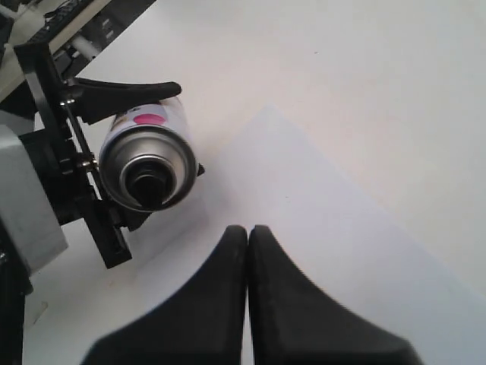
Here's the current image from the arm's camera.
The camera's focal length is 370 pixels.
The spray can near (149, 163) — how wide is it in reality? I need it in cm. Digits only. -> 6
